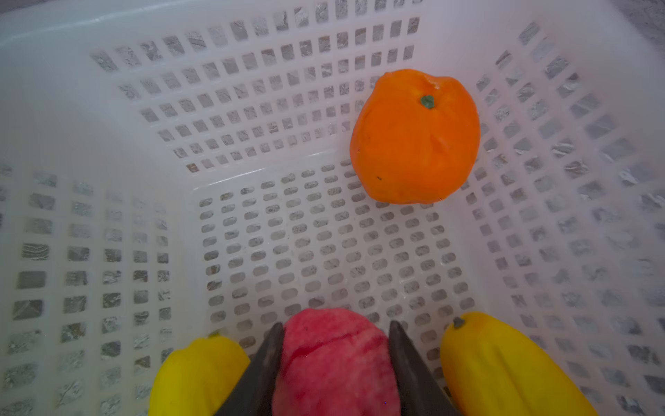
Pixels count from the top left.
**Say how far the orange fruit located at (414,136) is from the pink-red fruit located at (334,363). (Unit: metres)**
around 0.097m

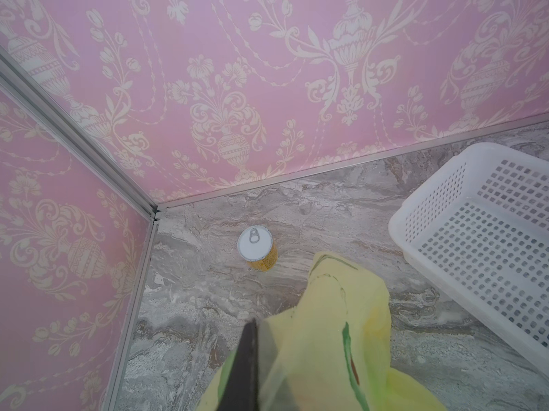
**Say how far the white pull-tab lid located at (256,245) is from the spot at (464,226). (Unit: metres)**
around 0.400m

